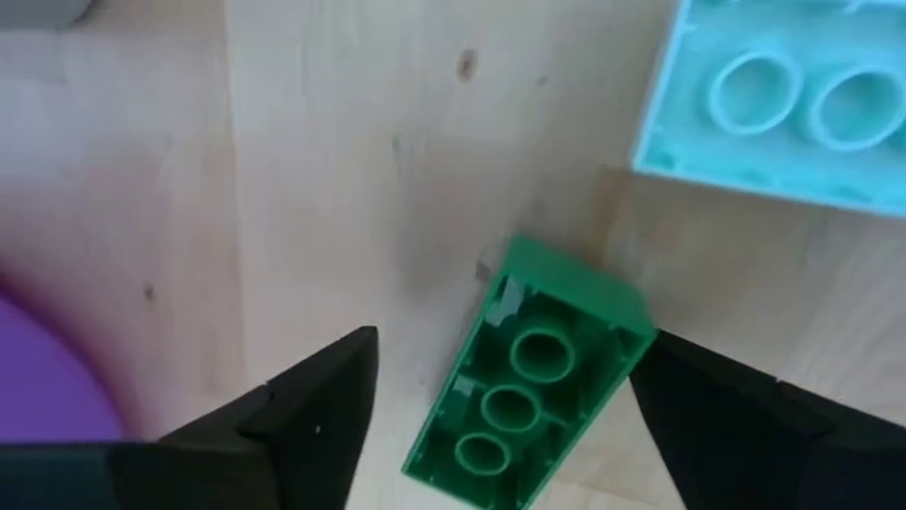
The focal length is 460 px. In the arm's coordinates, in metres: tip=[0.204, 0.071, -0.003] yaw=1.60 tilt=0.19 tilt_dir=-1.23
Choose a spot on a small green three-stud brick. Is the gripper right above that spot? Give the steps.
Small green three-stud brick: pixel (531, 374)
Spot straight below the gripper: (499, 339)
Offset right in the image ≈ 0.008 m
Offset up in the image ≈ 0.002 m
Image right, in the arm's axes = (cos(yaw), sin(yaw)) = (cos(1.60), sin(1.60)) = (-0.029, 1.000)
Image up, in the arm's axes = (-sin(yaw), cos(yaw)) = (-1.000, -0.029)
Move = offset right × image right + offset up × image up = 0.008 × (-0.029, 1.000) + 0.002 × (-1.000, -0.029) = (-0.002, 0.008) m
New position = tip + move = (0.204, 0.071) + (-0.002, 0.008) = (0.202, 0.079) m
Distance to move = √((-0.002)² + 0.008²) = 0.008 m
Lined up (within 0.02 m)? 0.008 < 0.02, so yes
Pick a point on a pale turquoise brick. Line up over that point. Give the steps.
Pale turquoise brick: pixel (770, 98)
Spot straight below the gripper: (499, 339)
Offset right in the image ≈ 0.044 m
Offset up in the image ≈ 0.055 m
Image right, in the arm's axes = (cos(yaw), sin(yaw)) = (cos(1.60), sin(1.60)) = (-0.029, 1.000)
Image up, in the arm's axes = (-sin(yaw), cos(yaw)) = (-1.000, -0.029)
Move = offset right × image right + offset up × image up = 0.044 × (-0.029, 1.000) + 0.055 × (-1.000, -0.029) = (-0.056, 0.042) m
New position = tip + move = (0.204, 0.071) + (-0.056, 0.042) = (0.148, 0.113) m
Distance to move = √((-0.056)² + 0.042²) = 0.070 m
Already lined up (within 0.02 m)? 0.070 ≥ 0.02, so no
